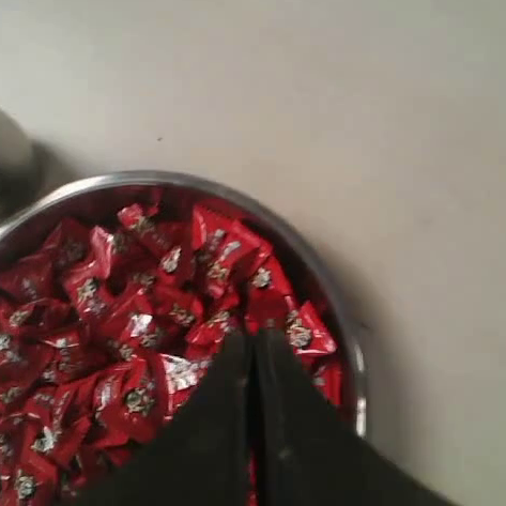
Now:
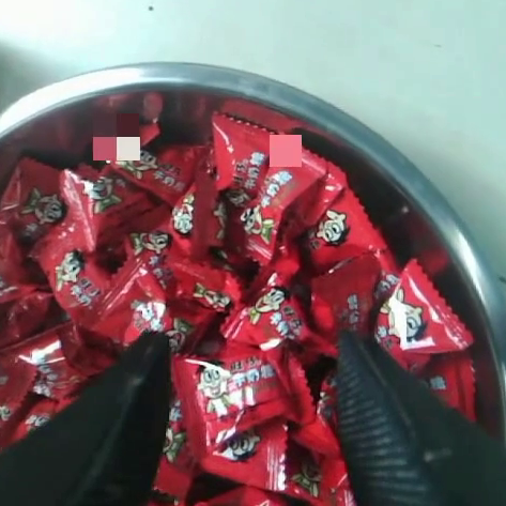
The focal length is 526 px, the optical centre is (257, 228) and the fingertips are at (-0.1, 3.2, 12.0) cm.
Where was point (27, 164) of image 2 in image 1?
[67, 221]
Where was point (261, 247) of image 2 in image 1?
[216, 287]
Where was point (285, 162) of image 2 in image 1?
[236, 236]
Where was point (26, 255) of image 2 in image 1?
[55, 279]
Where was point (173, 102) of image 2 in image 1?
[171, 194]
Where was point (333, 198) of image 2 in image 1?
[263, 260]
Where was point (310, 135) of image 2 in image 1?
[253, 222]
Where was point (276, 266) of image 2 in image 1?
[224, 300]
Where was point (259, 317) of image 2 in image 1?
[213, 324]
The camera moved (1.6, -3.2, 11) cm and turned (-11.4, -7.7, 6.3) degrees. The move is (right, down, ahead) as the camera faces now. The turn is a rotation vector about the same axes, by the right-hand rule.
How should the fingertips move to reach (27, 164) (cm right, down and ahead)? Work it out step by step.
Match in image 1: (67, 221)
Lens distortion: small
Corrected for the turn = (67, 221) rotated by (11.4, 7.7, -6.3) degrees = (136, 134)
Shift in x = 136 - 27 = 109 px
Pixels from centre = 136 - 257 = -121 px
Depth = (focal length × move right - pixels from centre × move ahead) / shift = (526 × 1.6 - (-121) × 11) / 109 = (841.6 - (-1331)) / 109 = 2172.6 / 109 = 19.9 cm
Right of the camera = (x - centre x) × depth / focal length = (27 - 257) × 19.9 / 526 = -8.7 cm
Down from the camera = (y - centre y) × depth / focal length = (164 - 228) × 19.9 / 526 = -2.4 cm
From the fingertips = (right, down, depth) - fingertips = (-8.7, -2.4, 19.9) - (-0.1, 3.2, 12.0) = (-8.6, -5.6, 7.9) cm
Between the fingers? no
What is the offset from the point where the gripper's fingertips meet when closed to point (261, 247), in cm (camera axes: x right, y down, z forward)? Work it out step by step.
Match in image 1: (216, 287)
Lens distortion: small
Corrected for the turn = (216, 287) rotated by (11.4, 7.7, -6.3) degrees = (288, 182)
Shift in y = 182 - 247 = -65 px
Pixels from centre = 182 - 228 = -46 px
Depth = (focal length × move down - pixels from centre × move ahead) / shift = (526 × (-3.2) - (-46) × 11) / (-65) = (-1683.2 - (-506)) / (-65) = -1177.2 / (-65) = 18.1 cm
Right of the camera = (x - centre x) × depth / focal length = (261 - 257) × 18.1 / 526 = 0.1 cm
Down from the camera = (y - centre y) × depth / focal length = (247 - 228) × 18.1 / 526 = 0.7 cm
From the fingertips = (right, down, depth) - fingertips = (0.1, 0.7, 18.1) - (-0.1, 3.2, 12.0) = (0.2, -2.5, 6.1) cm
Between the fingers? no
